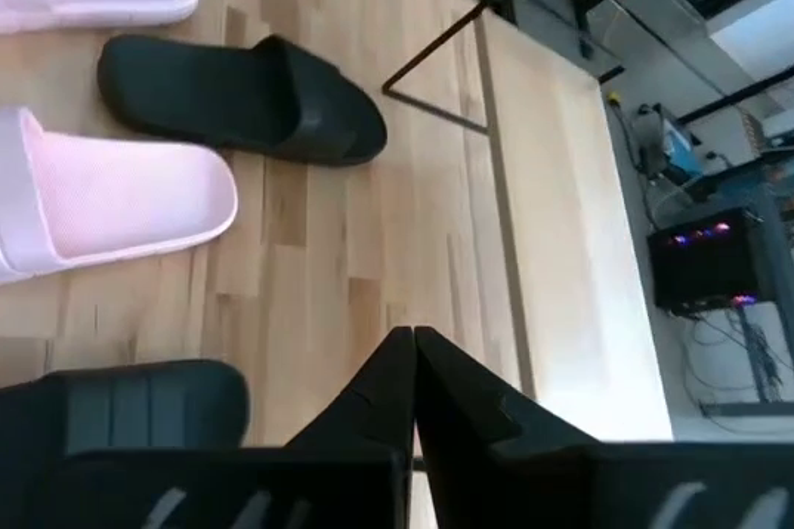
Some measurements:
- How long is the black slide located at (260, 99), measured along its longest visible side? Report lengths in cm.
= 24.9
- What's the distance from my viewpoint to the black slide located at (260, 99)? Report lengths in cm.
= 41.1
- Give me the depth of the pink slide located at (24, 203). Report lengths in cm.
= 26.1
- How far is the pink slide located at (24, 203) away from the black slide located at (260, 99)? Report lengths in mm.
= 208
